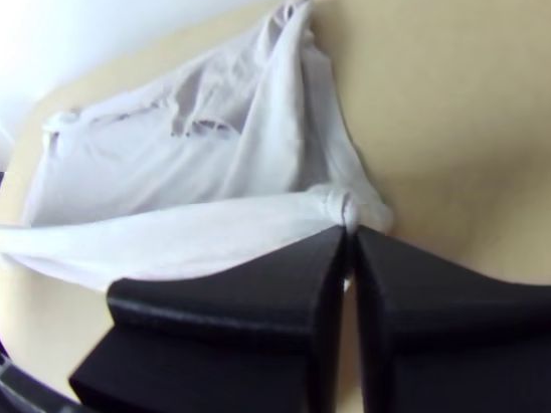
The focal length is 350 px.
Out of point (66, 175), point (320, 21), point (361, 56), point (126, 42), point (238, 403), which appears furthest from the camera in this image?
point (126, 42)

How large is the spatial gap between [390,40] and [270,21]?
0.450ft

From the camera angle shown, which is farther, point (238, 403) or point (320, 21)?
point (320, 21)

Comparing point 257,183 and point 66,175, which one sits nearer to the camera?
point 257,183

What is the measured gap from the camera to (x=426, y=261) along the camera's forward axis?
0.065 m

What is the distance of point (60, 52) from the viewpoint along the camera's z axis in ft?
1.959

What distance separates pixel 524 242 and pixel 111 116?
0.548 meters

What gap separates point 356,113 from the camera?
0.929ft

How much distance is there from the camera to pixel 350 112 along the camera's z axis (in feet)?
0.938

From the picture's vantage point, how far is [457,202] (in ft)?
0.702

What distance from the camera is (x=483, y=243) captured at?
0.196 m

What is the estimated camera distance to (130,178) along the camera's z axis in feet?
1.289

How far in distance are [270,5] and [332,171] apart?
304 millimetres

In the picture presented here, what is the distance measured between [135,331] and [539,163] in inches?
10.09

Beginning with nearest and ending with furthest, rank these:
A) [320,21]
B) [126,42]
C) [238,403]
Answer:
1. [238,403]
2. [320,21]
3. [126,42]

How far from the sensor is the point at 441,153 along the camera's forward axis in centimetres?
23.3

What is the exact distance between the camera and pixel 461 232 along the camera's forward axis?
0.206 m

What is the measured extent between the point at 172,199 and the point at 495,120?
302 millimetres

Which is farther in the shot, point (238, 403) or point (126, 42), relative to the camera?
point (126, 42)

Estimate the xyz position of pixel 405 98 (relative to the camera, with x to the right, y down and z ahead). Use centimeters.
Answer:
(10.9, -9.0, 26.6)

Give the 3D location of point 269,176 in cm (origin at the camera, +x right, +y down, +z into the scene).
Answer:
(-0.4, -2.4, 27.5)

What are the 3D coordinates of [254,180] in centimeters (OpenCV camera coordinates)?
(-1.7, -2.1, 28.1)
